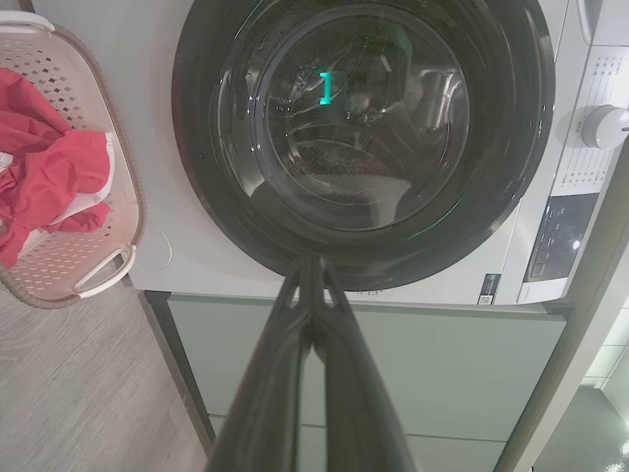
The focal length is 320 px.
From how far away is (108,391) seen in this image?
0.64 metres

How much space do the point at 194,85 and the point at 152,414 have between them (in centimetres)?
78.0

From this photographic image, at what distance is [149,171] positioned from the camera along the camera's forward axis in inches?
21.32

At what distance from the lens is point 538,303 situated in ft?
1.93

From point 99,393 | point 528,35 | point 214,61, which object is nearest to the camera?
point 528,35

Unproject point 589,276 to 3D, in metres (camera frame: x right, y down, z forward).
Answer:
(0.495, 0.073, 0.548)

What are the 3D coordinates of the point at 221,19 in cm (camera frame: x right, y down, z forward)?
(-11.5, -26.6, 39.9)

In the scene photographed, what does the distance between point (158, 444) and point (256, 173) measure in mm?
767

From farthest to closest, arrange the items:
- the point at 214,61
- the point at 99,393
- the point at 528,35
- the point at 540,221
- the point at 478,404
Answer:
the point at 478,404 → the point at 99,393 → the point at 540,221 → the point at 214,61 → the point at 528,35

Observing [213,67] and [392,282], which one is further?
[392,282]

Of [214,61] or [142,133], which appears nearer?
[214,61]

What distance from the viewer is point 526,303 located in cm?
57.2

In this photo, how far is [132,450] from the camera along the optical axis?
2.288ft

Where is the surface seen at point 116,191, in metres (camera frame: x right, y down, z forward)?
(-0.310, -0.069, 0.504)

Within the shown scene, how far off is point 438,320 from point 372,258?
219 millimetres

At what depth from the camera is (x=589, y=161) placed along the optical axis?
0.45m

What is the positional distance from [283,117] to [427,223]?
276mm

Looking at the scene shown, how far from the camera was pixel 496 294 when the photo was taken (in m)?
0.56

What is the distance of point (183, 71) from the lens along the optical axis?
1.403ft

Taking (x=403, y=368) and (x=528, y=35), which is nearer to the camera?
(x=528, y=35)

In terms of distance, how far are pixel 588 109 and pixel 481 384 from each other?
56.7cm

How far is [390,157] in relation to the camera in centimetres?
49.3

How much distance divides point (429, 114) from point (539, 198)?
215 millimetres
